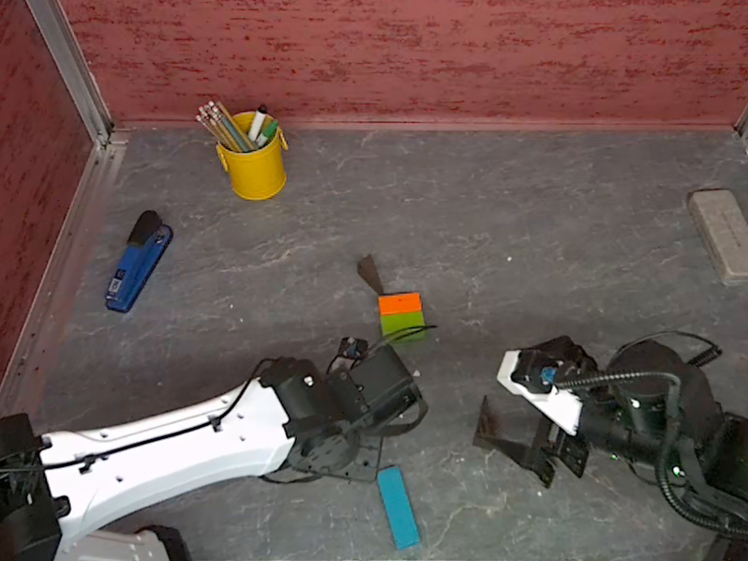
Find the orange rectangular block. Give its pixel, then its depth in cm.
(396, 302), 97.7 cm
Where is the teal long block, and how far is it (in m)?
(393, 485), 0.834 m
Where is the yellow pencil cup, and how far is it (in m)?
(257, 174), 1.109 m
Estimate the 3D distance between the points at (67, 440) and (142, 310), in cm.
55.9
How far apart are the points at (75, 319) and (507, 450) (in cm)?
66.9
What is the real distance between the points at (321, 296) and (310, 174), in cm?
24.7
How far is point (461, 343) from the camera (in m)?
0.97
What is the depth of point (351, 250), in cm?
106.9
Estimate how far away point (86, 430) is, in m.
0.47
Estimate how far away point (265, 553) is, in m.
0.80
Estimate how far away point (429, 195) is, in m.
1.14
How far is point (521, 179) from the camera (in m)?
1.17
